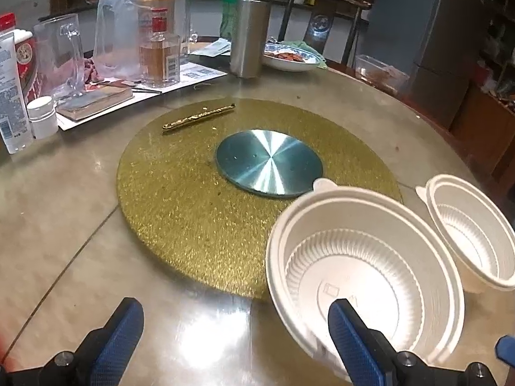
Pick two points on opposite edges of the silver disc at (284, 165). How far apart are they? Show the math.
Actual size ≈ 12.0 cm
Edges: (216, 152), (322, 173)
Apparent size = sqrt((322 - 216)^2 + (173 - 152)^2) = 108 px
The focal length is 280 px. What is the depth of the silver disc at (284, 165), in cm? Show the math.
Depth = focal length * actual size / apparent size = 280 * 12.0 / 108 = 31.1 cm
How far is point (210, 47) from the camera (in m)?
0.55
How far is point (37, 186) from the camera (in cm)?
27.5
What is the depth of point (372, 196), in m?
0.20
